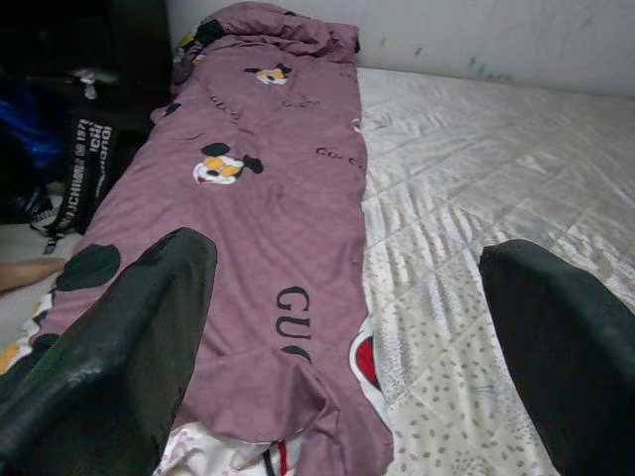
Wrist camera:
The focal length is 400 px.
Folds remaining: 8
At what distance from the camera does pixel <203, 29> appear?

1.220 m

Which is closer: the blanket at <258, 219>, pixel <241, 419>?

pixel <241, 419>

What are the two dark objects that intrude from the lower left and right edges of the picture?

The gripper's fingers

Quick one: depth of pixel <90, 229>?

0.625 m

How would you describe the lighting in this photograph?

The lighting is rather dim, and the far left side of the scene lies in deep shadow.

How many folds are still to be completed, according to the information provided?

There are 8 folds remaining.

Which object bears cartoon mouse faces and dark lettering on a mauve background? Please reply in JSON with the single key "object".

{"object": "fabric bed cover"}

Depth estimate for pixel <484, 227>, please.

0.738 m

